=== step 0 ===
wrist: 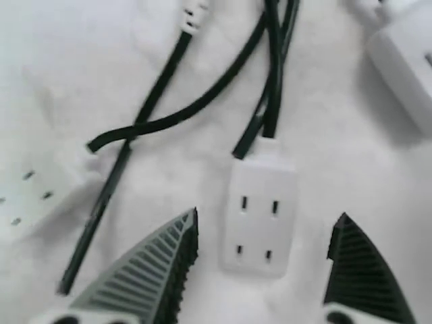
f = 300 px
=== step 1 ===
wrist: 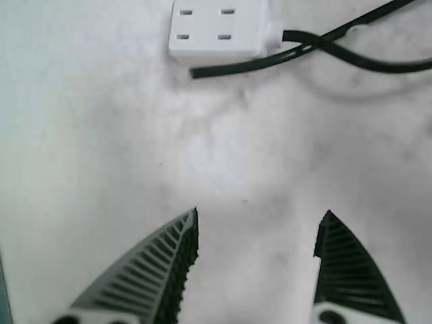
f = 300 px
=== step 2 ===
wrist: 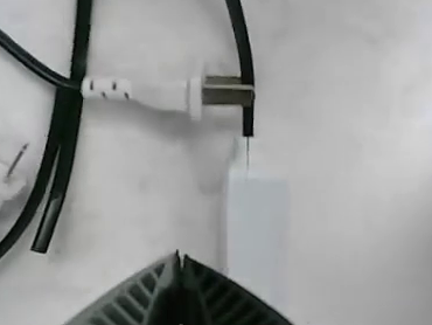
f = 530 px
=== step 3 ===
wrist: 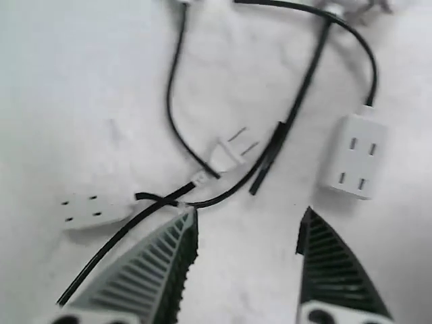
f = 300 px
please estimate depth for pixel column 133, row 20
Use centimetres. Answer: 21.4cm
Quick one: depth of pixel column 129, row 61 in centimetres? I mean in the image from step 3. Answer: 21.7cm
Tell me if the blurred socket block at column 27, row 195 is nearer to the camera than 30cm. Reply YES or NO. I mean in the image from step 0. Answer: YES
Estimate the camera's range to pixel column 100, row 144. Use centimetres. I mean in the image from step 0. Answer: 13.9cm
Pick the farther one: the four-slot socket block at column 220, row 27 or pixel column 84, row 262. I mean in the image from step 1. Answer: Pixel column 84, row 262
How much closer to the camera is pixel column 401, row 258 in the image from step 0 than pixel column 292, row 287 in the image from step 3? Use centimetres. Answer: 7.7cm
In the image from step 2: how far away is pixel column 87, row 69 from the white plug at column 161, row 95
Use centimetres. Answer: 3.0cm
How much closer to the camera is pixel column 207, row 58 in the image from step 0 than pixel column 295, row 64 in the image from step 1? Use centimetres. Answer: 2.0cm
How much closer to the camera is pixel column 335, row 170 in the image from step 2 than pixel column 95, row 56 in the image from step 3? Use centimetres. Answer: 3.8cm
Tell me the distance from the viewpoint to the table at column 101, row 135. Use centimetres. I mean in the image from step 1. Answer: 17.6cm
